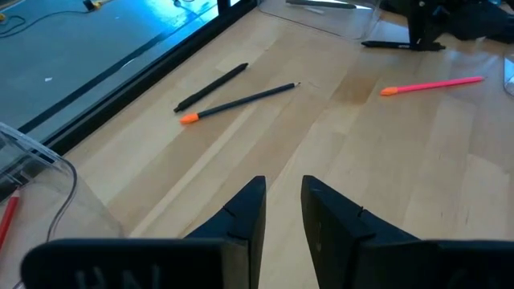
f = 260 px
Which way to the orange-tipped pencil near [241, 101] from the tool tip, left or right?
Should be left.
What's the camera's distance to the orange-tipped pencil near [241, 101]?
0.375 m.
